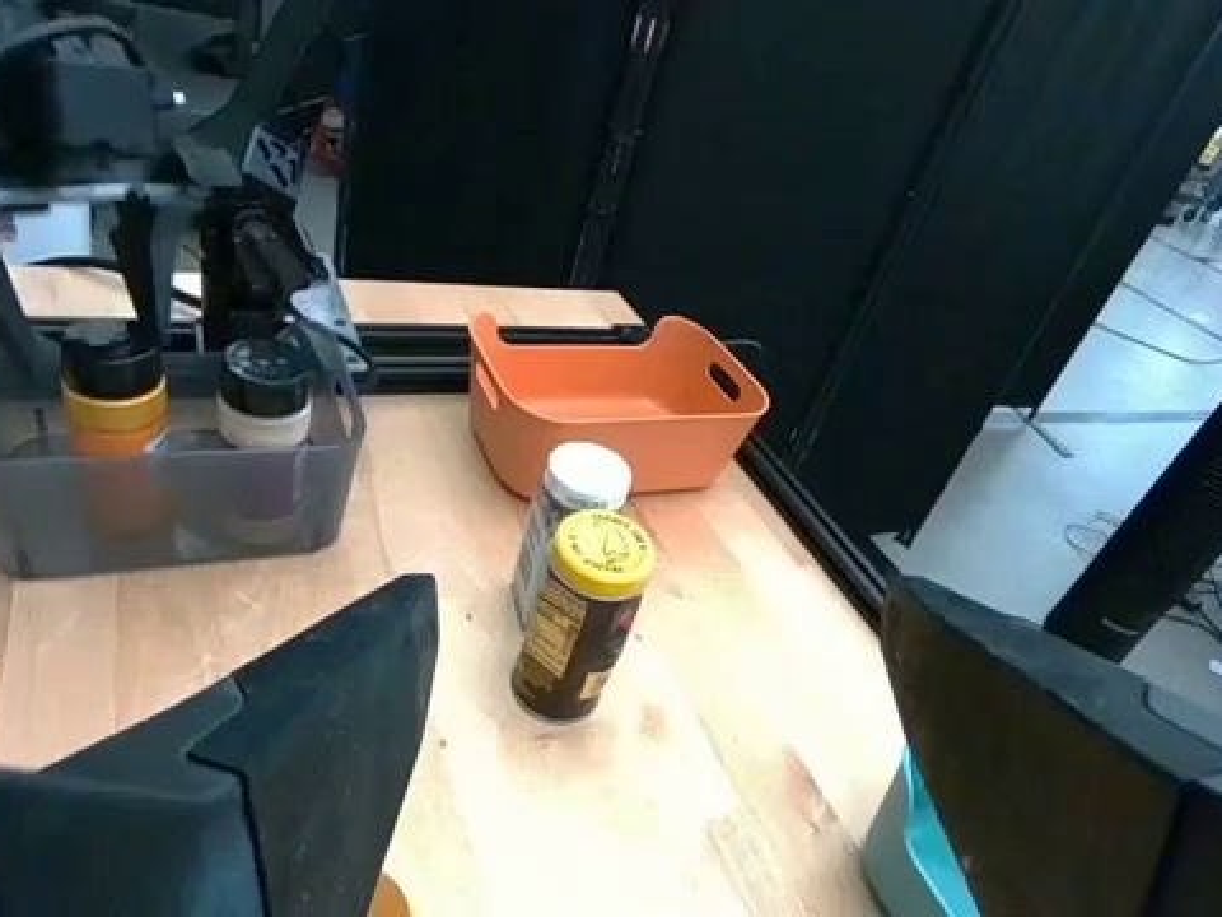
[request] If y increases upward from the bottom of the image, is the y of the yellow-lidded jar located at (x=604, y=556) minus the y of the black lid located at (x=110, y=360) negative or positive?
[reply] negative
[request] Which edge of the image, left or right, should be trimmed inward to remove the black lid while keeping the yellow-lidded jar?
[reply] left
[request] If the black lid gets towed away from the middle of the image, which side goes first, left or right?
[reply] left
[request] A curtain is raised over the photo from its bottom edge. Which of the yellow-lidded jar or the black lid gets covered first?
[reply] the yellow-lidded jar
